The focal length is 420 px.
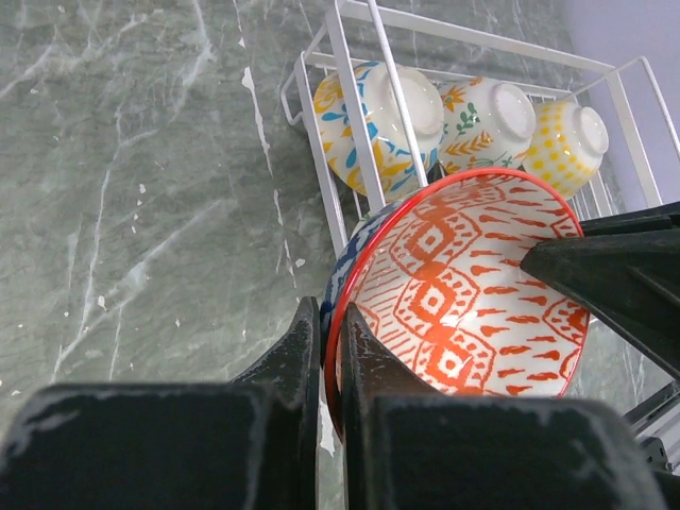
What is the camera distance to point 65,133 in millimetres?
274

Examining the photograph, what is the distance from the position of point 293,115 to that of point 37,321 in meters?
0.248

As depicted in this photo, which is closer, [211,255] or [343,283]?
[343,283]

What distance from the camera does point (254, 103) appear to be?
0.353 m

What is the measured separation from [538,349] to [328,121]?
0.711 feet

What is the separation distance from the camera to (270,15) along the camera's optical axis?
0.383 m

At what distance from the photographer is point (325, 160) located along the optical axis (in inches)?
12.26

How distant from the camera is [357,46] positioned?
43.3cm

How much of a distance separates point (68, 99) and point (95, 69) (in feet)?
0.102

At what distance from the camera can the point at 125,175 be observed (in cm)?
28.7

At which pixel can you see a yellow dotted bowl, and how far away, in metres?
(563,143), 0.428 metres

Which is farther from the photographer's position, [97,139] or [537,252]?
[97,139]

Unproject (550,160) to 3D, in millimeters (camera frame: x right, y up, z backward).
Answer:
(225, 103, -438)

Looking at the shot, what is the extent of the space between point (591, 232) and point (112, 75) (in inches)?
12.60

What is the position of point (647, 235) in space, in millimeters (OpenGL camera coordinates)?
(107, 8, -142)

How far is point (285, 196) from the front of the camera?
0.347 m

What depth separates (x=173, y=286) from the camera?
287 millimetres

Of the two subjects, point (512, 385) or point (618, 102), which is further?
point (618, 102)
